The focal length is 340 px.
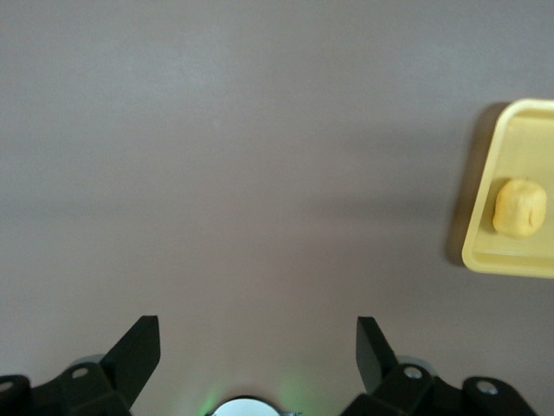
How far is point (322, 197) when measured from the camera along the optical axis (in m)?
0.521

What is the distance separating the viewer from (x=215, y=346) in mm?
614

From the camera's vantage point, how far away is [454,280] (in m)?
0.557

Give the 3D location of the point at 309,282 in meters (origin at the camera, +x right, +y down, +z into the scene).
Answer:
(0.050, 0.120, 0.568)

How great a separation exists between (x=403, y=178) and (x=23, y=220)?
61.6 cm

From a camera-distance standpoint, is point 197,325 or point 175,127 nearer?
point 175,127

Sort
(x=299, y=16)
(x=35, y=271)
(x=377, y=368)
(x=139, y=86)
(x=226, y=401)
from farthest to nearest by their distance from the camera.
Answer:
(x=226, y=401) → (x=35, y=271) → (x=139, y=86) → (x=299, y=16) → (x=377, y=368)

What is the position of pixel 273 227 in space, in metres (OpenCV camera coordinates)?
(-0.011, 0.025, 0.539)

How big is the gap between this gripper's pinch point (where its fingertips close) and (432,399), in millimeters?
87

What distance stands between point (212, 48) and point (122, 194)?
26.1 centimetres

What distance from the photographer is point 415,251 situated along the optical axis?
544mm

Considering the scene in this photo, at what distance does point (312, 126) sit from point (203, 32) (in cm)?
19.7

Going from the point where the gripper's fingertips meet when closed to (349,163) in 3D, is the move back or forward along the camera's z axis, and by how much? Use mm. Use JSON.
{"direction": "forward", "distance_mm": 339}

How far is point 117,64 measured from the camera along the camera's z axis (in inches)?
18.46

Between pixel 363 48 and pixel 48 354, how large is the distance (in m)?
0.769

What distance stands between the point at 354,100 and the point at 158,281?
16.95 inches

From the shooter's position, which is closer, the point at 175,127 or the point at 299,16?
the point at 299,16

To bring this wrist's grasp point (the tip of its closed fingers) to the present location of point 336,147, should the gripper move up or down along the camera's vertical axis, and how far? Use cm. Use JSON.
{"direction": "up", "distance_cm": 15.7}

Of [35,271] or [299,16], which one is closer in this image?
[299,16]

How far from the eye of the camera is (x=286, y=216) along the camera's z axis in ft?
1.746

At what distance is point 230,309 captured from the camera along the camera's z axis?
589 mm

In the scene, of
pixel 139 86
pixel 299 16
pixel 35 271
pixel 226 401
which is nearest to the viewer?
pixel 299 16

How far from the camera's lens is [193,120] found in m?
0.490

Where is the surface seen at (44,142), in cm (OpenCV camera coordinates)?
(-35.8, -10.5, 50.7)

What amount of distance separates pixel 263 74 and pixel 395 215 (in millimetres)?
289

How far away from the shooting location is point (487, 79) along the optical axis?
1.507 feet

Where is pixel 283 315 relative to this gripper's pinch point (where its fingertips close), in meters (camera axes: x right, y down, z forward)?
(0.017, 0.119, 0.425)
